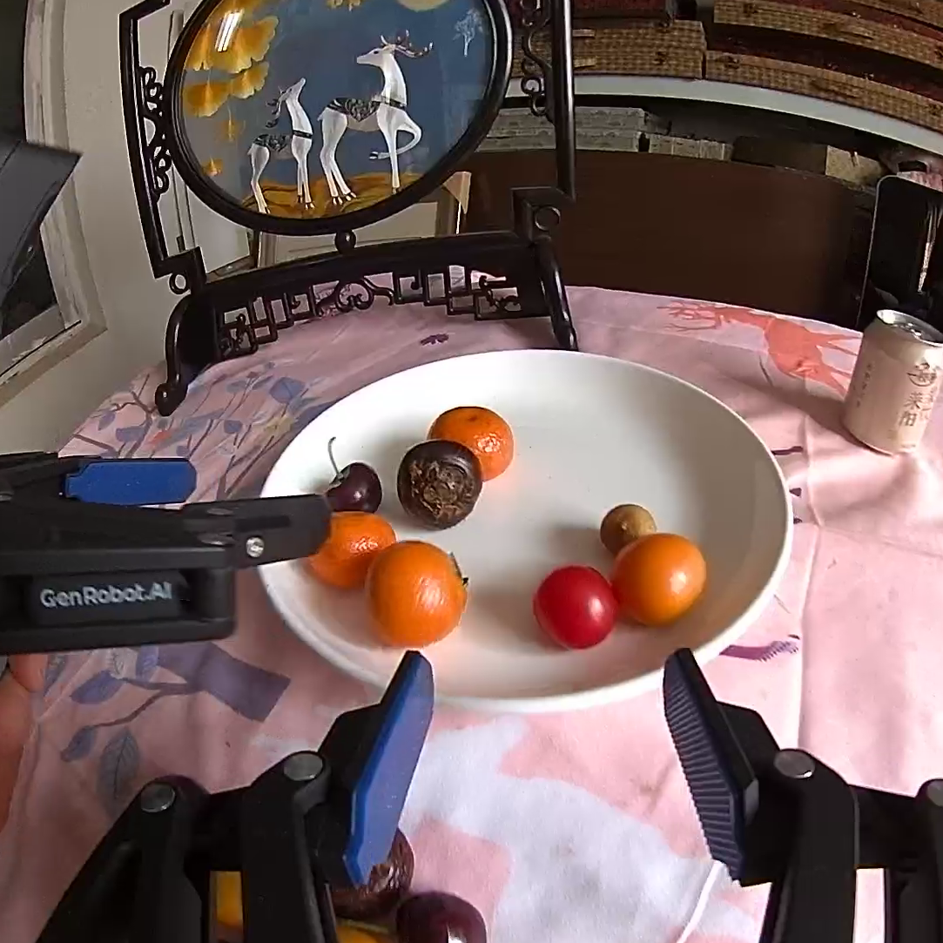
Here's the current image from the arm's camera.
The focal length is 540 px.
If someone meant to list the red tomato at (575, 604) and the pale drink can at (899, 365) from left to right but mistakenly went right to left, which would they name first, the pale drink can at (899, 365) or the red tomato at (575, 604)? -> The pale drink can.
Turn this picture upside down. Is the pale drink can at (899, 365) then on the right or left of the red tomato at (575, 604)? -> Left.
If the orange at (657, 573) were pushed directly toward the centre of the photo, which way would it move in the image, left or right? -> Left.
